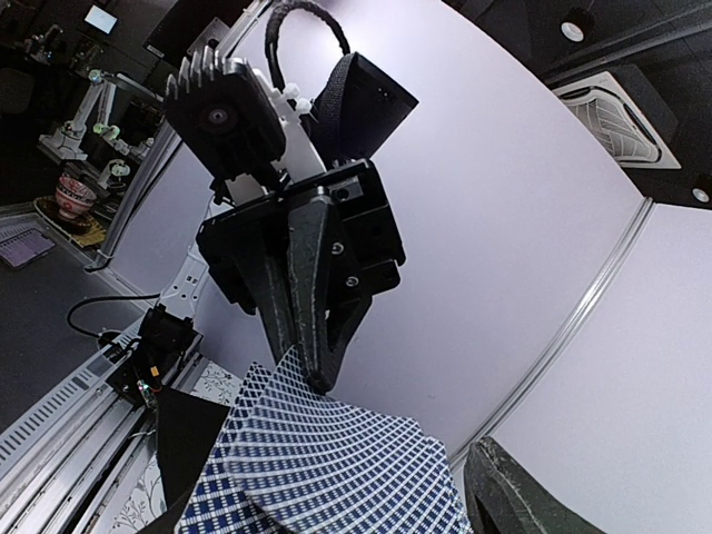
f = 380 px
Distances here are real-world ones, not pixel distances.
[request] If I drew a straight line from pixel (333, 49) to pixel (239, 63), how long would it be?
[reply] 68.5 centimeters
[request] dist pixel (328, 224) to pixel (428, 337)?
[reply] 73.1 centimeters
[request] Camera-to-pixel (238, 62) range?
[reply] 12.0 centimeters
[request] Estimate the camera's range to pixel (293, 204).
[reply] 17.1 centimeters
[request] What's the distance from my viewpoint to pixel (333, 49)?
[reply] 69.5 centimeters
